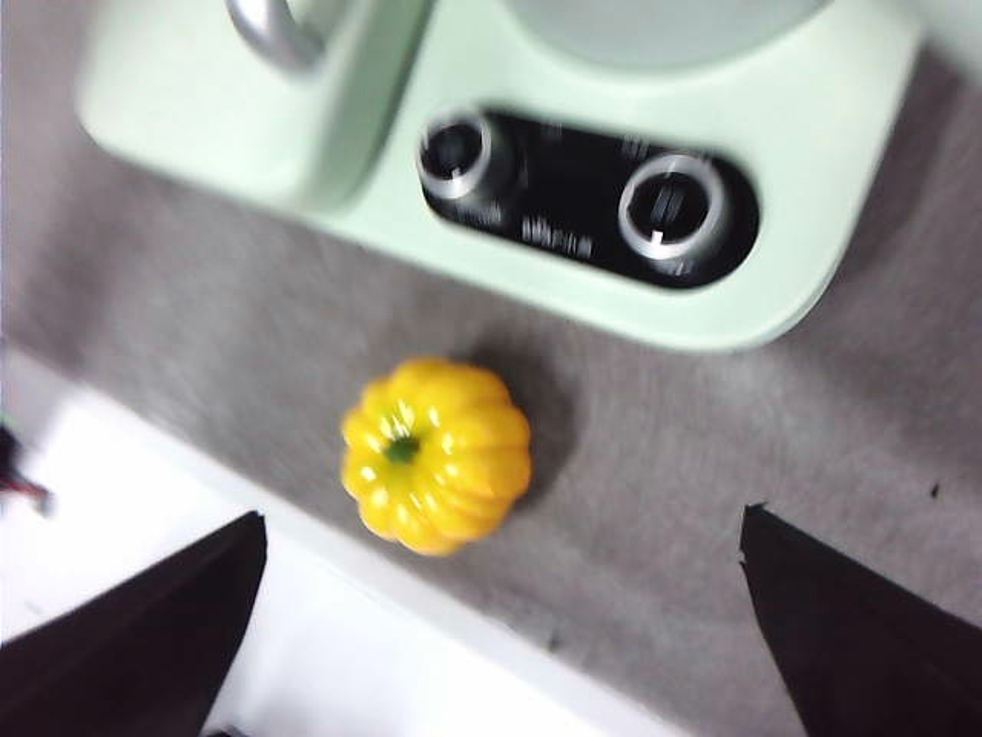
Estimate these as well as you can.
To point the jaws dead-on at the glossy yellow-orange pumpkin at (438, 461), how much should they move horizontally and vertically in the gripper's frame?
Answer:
0.027 m left, then 0.064 m down
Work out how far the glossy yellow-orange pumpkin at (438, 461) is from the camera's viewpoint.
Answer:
0.278 m
